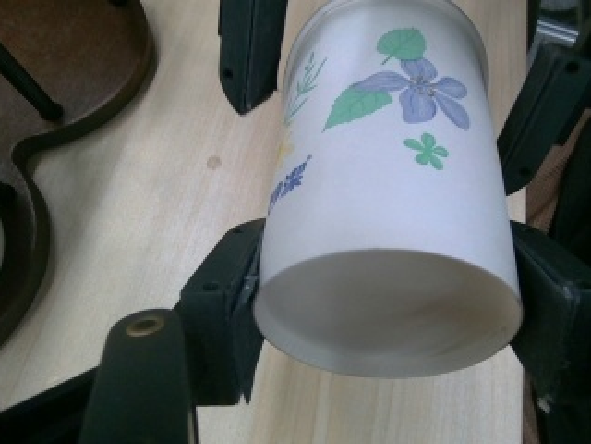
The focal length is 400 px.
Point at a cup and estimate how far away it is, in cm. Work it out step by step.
Location: (388, 300)
Edges: (274, 188), (503, 188)
Span in the image = 503 - 274 = 229 px
Actual span ≈ 4.3 cm
Distance from the camera = focal length · actual span / span in the image = 400 · 4.3 / 229 = 7.5 cm
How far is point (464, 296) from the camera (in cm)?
6.7
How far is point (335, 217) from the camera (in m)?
0.062
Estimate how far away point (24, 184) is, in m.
0.149
